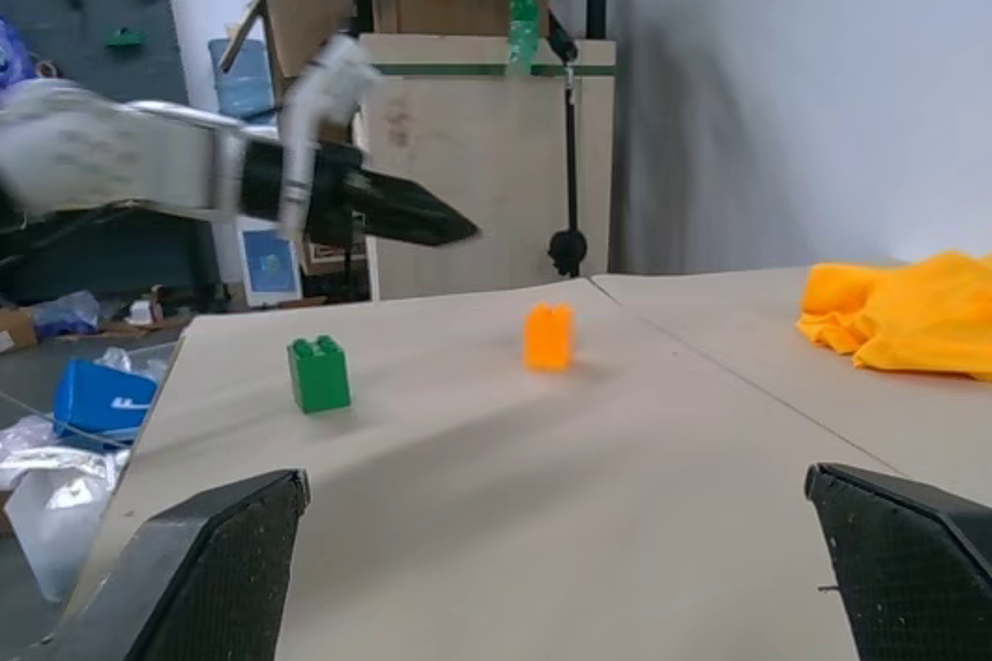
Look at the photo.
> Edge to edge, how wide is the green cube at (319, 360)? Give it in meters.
around 0.03 metres
